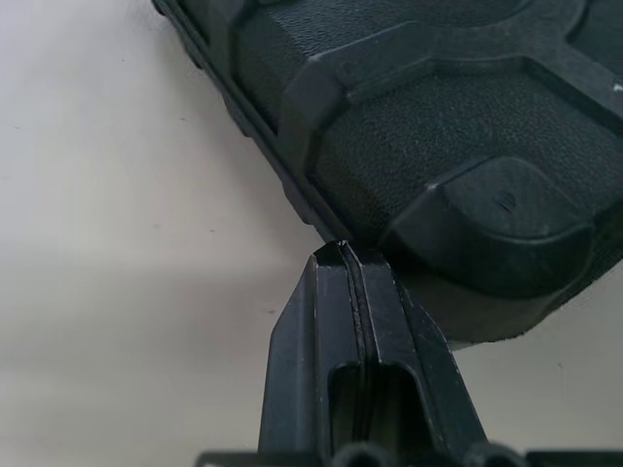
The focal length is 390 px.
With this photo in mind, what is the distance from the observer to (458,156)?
0.272 ft

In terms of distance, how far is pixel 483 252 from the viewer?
0.246ft

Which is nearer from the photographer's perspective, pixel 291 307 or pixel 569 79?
pixel 291 307

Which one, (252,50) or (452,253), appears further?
(252,50)

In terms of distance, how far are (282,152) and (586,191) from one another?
7.6 cm

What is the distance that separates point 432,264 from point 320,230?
37 mm

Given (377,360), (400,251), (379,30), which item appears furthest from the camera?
(379,30)

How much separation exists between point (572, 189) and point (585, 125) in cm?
2.0

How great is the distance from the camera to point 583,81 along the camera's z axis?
9.4 centimetres

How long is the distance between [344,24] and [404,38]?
17mm

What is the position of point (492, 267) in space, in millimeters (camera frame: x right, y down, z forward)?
(35, 6, 75)

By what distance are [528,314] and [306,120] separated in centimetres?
6.7

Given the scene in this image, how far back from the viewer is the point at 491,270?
0.247 feet

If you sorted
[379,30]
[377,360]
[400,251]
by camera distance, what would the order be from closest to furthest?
1. [377,360]
2. [400,251]
3. [379,30]

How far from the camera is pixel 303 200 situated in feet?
0.366

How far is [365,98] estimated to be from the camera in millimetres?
91

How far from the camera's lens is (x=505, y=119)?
8.8cm

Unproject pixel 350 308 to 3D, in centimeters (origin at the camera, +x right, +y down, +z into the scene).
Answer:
(0.7, 1.3, 6.5)

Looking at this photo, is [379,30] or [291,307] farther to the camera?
[379,30]

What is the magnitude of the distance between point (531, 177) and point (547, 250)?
0.016 metres

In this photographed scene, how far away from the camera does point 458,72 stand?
0.095 meters

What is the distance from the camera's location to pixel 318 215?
10.6 cm

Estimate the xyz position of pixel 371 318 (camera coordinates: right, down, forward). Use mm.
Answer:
(10, 14, 64)
